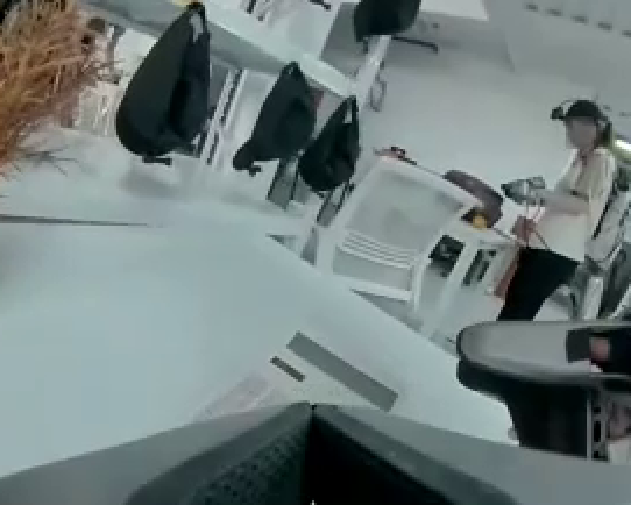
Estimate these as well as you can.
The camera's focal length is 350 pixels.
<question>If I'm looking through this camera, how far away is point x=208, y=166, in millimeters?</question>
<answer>Roughly 1332 mm.</answer>
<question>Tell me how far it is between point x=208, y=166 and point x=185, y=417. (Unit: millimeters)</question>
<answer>Roughly 1246 mm.</answer>
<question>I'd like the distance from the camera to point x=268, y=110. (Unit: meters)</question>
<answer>Roughly 0.675 m.</answer>
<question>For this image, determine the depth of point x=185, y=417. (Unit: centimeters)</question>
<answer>Roughly 22.2 cm.</answer>
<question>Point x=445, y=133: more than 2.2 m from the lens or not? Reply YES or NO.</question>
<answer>YES.</answer>
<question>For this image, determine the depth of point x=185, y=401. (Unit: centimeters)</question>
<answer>Roughly 23.6 cm.</answer>
